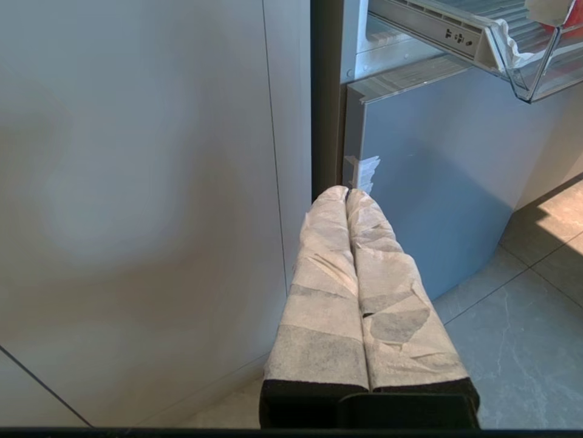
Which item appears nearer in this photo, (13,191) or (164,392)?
(13,191)

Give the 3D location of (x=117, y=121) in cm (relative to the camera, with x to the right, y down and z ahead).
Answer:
(-19.8, -11.1, 46.7)

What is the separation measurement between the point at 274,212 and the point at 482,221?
61.2cm

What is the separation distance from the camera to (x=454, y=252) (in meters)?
1.042

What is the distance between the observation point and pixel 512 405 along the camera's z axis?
0.986 m

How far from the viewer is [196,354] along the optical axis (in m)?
0.847

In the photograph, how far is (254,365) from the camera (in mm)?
1013

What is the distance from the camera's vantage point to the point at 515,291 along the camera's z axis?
1228mm

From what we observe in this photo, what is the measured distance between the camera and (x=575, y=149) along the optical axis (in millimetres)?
1298

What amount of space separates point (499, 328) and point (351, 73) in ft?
3.015

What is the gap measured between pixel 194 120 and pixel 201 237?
0.660 ft

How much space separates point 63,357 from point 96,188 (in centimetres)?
31.8

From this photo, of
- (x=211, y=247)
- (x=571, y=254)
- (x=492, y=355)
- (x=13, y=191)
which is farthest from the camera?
(x=571, y=254)

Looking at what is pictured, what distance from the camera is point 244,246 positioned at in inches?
28.19

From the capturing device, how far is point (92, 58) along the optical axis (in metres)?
0.416

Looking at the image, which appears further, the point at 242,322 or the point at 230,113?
the point at 242,322

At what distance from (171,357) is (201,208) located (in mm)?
359

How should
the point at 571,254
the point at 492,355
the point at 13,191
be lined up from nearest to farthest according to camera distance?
the point at 13,191
the point at 492,355
the point at 571,254

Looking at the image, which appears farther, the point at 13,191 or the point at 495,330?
the point at 495,330

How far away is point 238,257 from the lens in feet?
2.385

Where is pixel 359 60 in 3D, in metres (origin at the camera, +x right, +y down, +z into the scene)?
(0.096, -0.228, 0.580)

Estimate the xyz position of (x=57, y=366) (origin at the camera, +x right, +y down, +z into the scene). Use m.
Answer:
(-0.372, 0.234, 0.655)

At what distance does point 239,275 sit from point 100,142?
365mm
